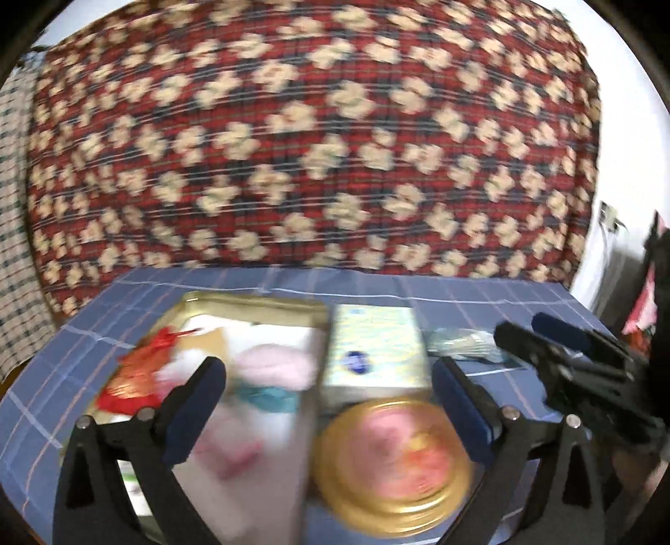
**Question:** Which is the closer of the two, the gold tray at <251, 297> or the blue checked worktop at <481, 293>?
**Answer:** The gold tray

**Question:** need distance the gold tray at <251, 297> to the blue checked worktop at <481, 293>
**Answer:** About 44.0 cm

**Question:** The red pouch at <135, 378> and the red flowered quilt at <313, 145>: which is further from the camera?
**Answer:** The red flowered quilt

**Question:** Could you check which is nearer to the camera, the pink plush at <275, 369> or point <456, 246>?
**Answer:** The pink plush at <275, 369>

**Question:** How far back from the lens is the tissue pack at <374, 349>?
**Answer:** About 23.3 cm

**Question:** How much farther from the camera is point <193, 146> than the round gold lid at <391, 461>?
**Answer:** About 23.4 cm

